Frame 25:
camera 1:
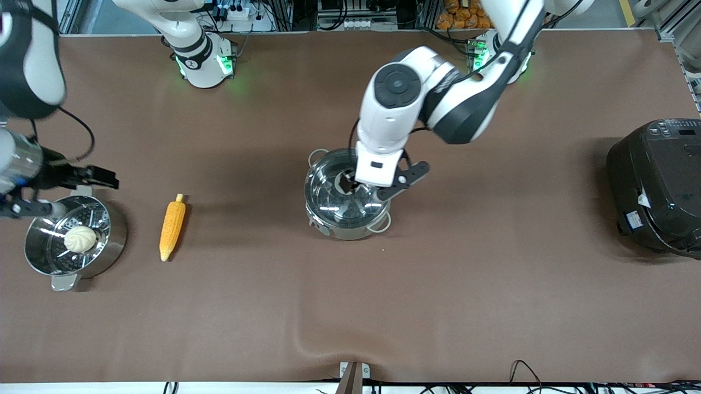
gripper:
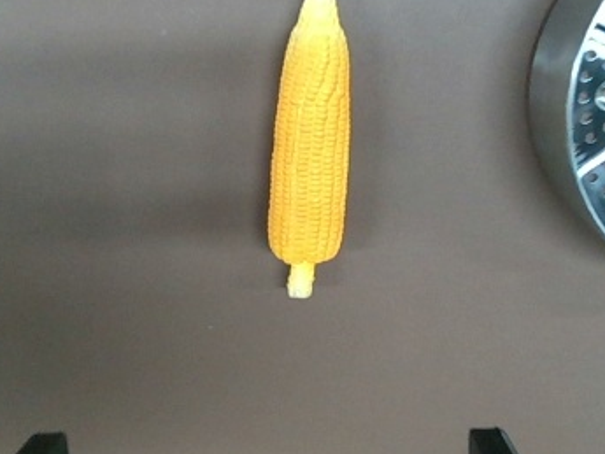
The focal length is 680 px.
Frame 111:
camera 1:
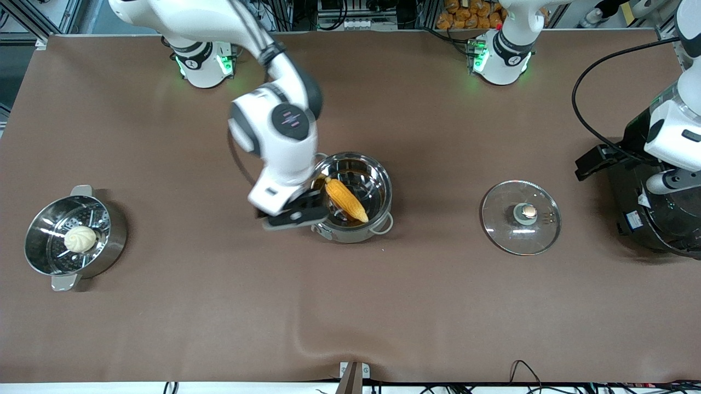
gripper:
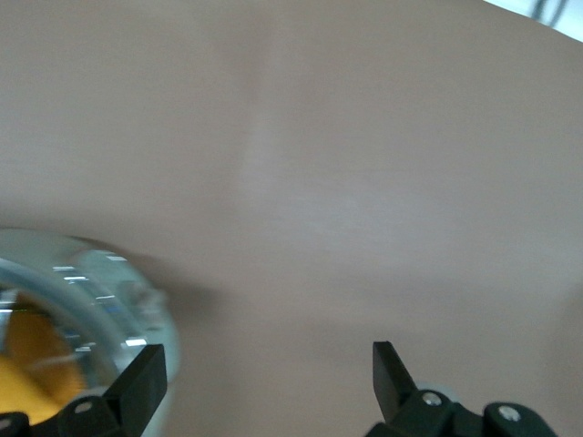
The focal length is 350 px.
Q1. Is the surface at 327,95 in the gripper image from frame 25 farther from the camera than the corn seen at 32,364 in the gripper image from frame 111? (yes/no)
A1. Yes.

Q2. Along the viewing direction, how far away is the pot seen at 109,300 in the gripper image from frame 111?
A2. 9.4 inches.

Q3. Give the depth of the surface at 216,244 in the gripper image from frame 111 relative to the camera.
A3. 13.7 inches.

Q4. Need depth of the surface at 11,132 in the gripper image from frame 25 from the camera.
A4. 18.2 inches.

